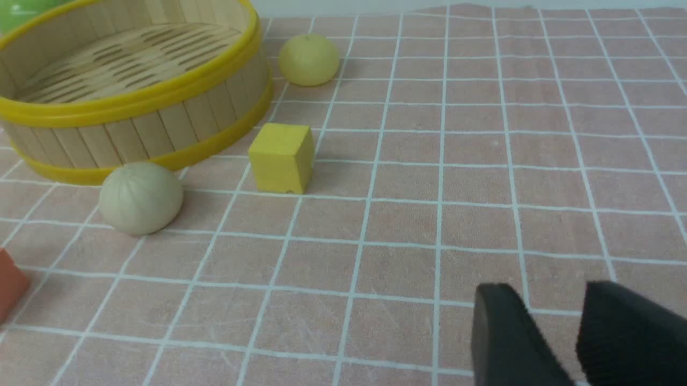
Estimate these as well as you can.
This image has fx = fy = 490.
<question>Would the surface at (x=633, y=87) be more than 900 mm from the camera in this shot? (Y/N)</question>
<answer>N</answer>
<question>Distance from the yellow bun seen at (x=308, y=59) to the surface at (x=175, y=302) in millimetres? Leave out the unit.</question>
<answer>241</answer>
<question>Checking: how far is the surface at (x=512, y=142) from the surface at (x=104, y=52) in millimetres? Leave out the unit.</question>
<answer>381</answer>
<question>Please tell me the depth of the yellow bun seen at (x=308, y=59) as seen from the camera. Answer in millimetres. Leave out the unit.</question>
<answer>428</answer>
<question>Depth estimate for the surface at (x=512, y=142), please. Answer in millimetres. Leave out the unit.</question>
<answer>366</answer>
